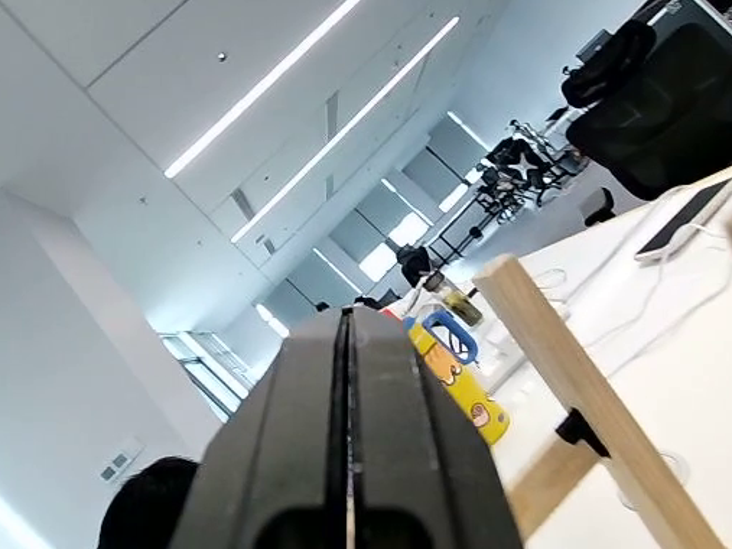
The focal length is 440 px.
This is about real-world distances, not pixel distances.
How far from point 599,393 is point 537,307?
0.145 ft

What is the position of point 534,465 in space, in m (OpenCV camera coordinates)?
(0.083, 0.095, 0.218)

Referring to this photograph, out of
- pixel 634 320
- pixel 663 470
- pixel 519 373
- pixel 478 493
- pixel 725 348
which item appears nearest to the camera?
pixel 478 493

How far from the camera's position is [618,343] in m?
0.532

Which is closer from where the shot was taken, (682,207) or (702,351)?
(702,351)

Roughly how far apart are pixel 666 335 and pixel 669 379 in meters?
0.070

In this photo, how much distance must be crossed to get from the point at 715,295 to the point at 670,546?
0.369m

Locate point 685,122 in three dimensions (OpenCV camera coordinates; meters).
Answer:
(0.925, -0.441, 1.341)

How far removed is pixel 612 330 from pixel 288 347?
59.0cm

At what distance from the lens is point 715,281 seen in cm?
48.1

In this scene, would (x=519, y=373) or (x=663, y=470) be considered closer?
(x=663, y=470)

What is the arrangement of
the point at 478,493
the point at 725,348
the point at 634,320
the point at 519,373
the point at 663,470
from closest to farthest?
the point at 478,493 → the point at 663,470 → the point at 725,348 → the point at 634,320 → the point at 519,373

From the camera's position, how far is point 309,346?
0.251 feet

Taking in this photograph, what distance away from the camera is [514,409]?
609 mm

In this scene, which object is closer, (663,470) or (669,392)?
(663,470)

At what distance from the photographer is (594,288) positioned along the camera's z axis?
712 mm

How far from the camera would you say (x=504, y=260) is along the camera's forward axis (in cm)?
17.7

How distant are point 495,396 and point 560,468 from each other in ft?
1.604

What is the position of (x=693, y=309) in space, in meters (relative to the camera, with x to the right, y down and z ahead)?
(0.338, 0.037, 0.471)

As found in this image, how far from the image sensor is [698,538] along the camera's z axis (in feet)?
0.584

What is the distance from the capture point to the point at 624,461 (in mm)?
182

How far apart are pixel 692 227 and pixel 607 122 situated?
3.349ft

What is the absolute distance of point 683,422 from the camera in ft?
1.205
